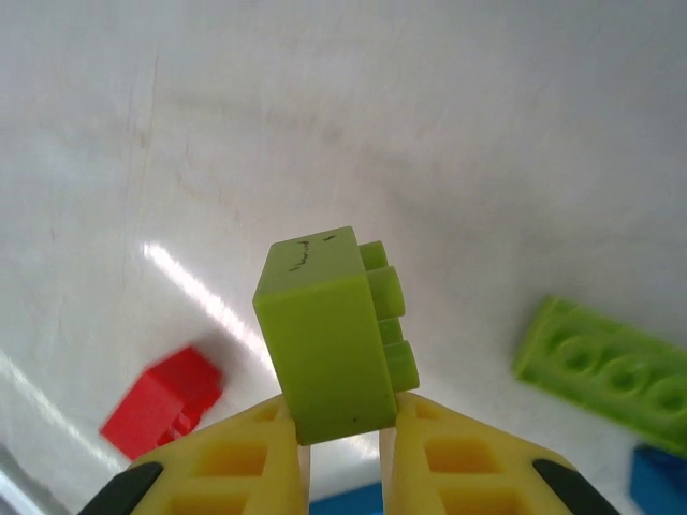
1. So which is further, the surface at column 654, row 124 or the surface at column 61, row 189?
The surface at column 61, row 189.
2. So which is further, the surface at column 386, row 424 or the surface at column 326, row 173?
The surface at column 326, row 173.
3. From the camera, how far is the surface at column 227, row 197, in meters?
0.166 meters.
4. Are the camera and the surface at column 214, row 233 separated by more than 0.08 meters? True or false?
True.
5. does the camera sit more than 0.09 meters from the surface at column 497, row 385
True or false?
True.
